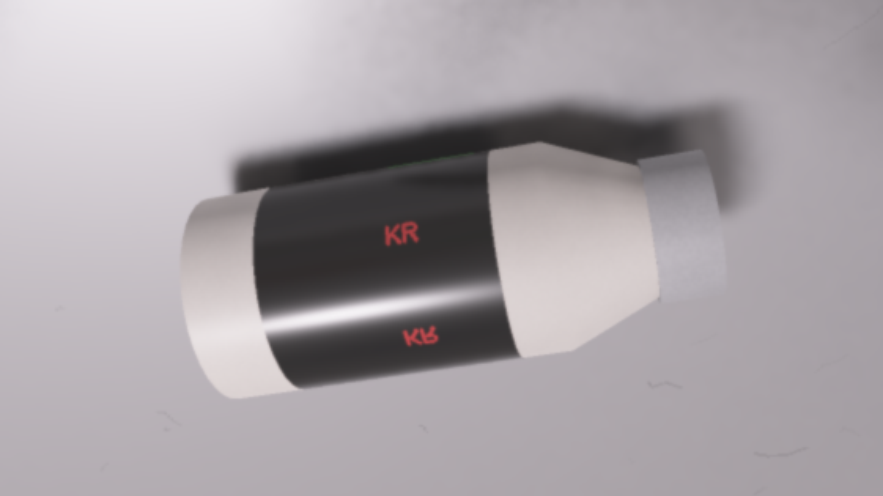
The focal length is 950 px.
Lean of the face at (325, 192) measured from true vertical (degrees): 4
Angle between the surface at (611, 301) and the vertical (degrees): 66
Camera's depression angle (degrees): 51
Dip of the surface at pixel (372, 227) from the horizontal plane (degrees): 63
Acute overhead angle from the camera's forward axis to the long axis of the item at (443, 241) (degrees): 74
